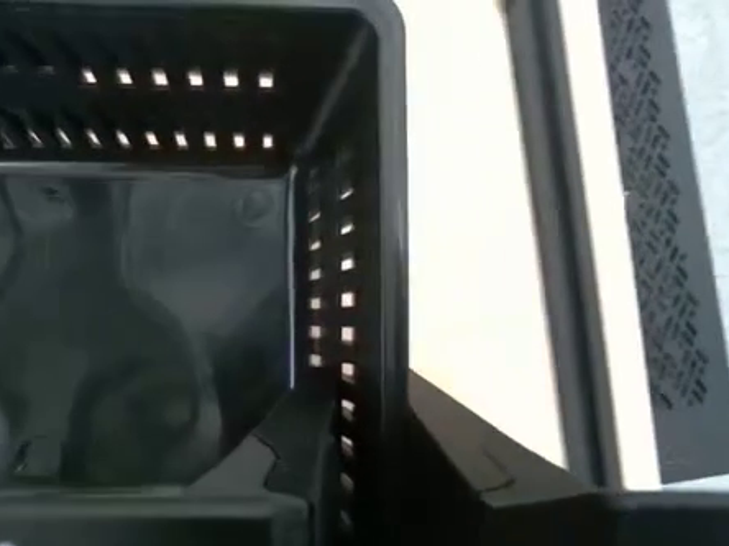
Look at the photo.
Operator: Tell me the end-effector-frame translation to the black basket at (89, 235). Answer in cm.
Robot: 7 to the left, 2 up, 4 forward
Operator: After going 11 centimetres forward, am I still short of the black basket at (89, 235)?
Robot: no
